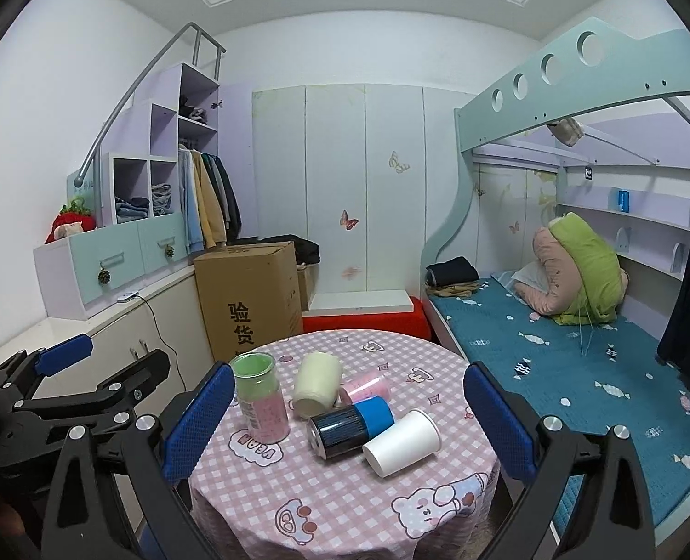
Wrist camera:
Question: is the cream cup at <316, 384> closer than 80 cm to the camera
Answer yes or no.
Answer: Yes.

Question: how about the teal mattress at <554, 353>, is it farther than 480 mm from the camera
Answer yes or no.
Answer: Yes.

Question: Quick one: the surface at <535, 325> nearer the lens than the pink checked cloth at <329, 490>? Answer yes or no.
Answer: No.

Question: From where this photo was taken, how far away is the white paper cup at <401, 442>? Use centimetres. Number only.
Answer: 30.4

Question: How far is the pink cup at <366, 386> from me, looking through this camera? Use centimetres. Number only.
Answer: 42.6

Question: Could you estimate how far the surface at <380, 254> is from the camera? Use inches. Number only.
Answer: 75.2

